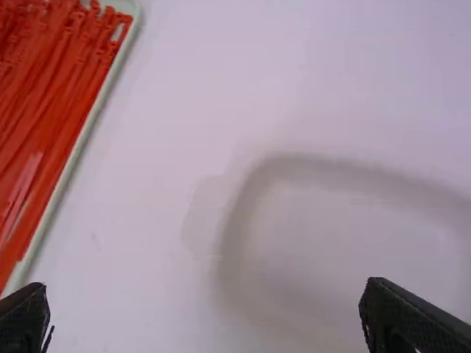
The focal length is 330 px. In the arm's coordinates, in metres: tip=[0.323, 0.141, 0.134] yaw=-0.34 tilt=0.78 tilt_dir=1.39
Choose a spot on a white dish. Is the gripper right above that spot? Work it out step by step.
White dish: pixel (337, 242)
Spot straight below the gripper: (243, 291)
Error right in the picture ≈ 0.075 m
Error up in the picture ≈ 0.035 m
Picture right, in the arm's axes = (cos(yaw), sin(yaw)) = (cos(-0.34), sin(-0.34)) = (0.943, -0.333)
Picture up, in the arm's axes = (-sin(yaw), cos(yaw)) = (0.333, 0.943)
Move = error right * picture right + error up * picture up = 0.075 * (0.943, -0.333) + 0.035 * (0.333, 0.943) = (0.082, 0.008) m
Target = tip + move = (0.323, 0.141) + (0.082, 0.008) = (0.405, 0.149) m
Length of the move = sqrt(0.082^2 + 0.008^2) = 0.082 m
Lined up (within 0.02 m)? 0.082 >= 0.02, so no
